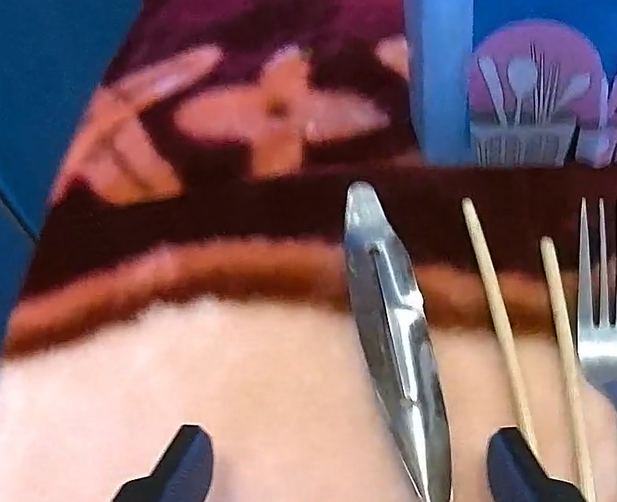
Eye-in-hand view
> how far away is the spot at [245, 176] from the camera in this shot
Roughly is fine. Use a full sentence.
The distance from the camera to the spot at [245, 176] is 234 millimetres.
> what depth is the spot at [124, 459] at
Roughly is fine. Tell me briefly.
The depth of the spot at [124, 459] is 137 millimetres.
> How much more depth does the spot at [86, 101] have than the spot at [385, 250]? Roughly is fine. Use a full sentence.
The spot at [86, 101] is more remote from the camera than the spot at [385, 250] by 493 millimetres.
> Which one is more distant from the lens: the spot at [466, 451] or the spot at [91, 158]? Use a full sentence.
In terms of distance to the camera, between the spot at [466, 451] and the spot at [91, 158] the larger belongs to the spot at [91, 158].
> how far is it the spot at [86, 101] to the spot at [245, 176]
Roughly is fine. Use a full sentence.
The distance of the spot at [86, 101] from the spot at [245, 176] is about 552 millimetres.
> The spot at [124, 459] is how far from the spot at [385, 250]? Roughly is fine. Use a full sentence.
The actual distance between the spot at [385, 250] and the spot at [124, 459] is close to 110 millimetres.
